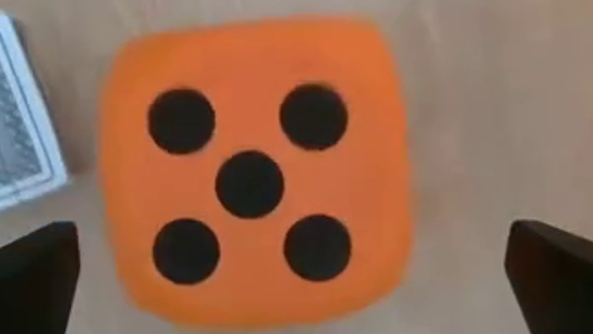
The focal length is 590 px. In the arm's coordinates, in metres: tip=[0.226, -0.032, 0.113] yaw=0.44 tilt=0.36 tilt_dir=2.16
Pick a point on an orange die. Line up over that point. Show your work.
Orange die: pixel (258, 168)
Going straight down, the gripper lands at: (284, 218)
Error right in the image ≈ -0.007 m
Error up in the image ≈ 0.012 m
Image right, in the arm's axes = (cos(yaw), sin(yaw)) = (cos(0.44), sin(0.44)) = (0.905, 0.426)
Image up, in the arm's axes = (-sin(yaw), cos(yaw)) = (-0.426, 0.905)
Move = error right × image right + error up × image up = -0.007 × (0.905, 0.426) + 0.012 × (-0.426, 0.905) = (-0.011, 0.008) m
Goal = tip + move = (0.226, -0.032) + (-0.011, 0.008) = (0.215, -0.024) m
Distance to move = √((-0.011)² + 0.008²) = 0.014 m
Already lined up (within 0.02 m)? 0.014 < 0.02, so yes
